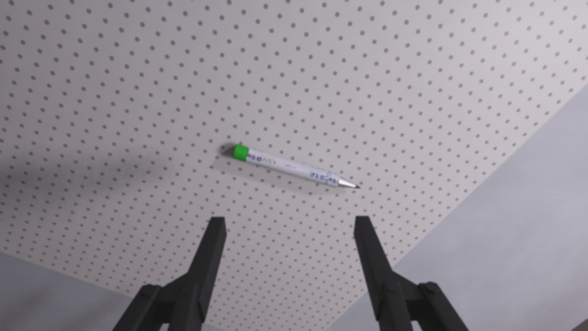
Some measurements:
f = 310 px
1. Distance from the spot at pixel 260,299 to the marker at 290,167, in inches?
about 7 in
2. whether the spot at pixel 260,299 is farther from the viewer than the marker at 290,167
yep
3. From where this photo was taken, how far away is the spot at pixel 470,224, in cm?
about 30 cm
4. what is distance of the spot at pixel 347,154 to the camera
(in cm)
about 26 cm
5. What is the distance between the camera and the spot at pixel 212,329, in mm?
about 370 mm
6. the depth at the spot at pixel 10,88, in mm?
about 230 mm
